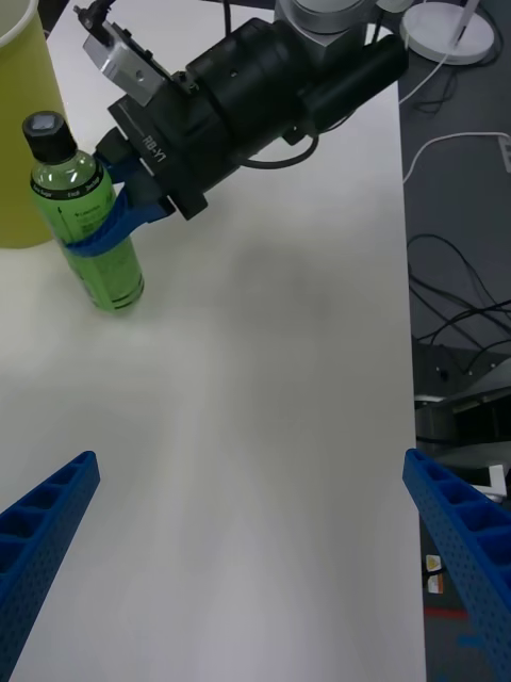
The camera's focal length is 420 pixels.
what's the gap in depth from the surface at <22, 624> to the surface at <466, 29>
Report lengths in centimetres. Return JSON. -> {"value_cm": 197.9}
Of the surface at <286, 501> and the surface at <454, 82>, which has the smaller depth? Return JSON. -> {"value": "surface at <286, 501>"}
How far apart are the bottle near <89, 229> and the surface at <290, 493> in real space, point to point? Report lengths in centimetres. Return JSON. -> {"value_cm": 28.6}
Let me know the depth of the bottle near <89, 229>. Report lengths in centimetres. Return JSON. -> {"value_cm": 33.3}
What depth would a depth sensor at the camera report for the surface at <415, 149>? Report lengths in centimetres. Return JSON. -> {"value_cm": 178.2}
